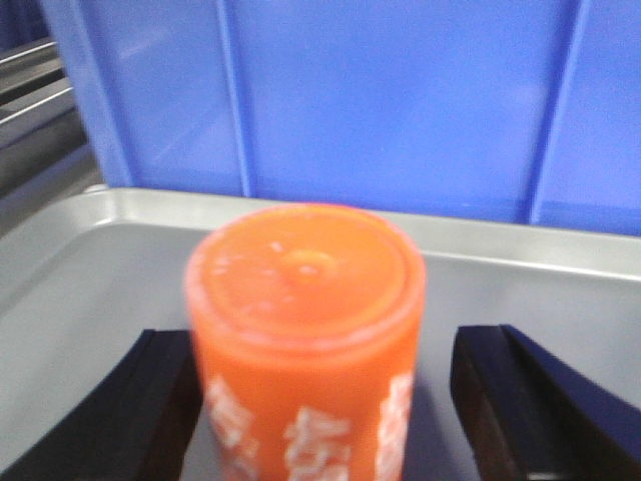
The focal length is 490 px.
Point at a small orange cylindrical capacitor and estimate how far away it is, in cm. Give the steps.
Pixel: (304, 332)
Edge pixels: (193, 342), (417, 342)
Size in pixels = 417 − 193 = 224 px
True size ≈ 4.0 cm
Depth = focal length × true size ÷ size in pixels = 490 × 4.0 ÷ 224 = 8.8 cm
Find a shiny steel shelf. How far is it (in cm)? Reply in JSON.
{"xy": [531, 291], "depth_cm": 21.3}
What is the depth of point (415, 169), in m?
0.238
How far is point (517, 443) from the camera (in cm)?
7.4
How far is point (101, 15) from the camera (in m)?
0.228
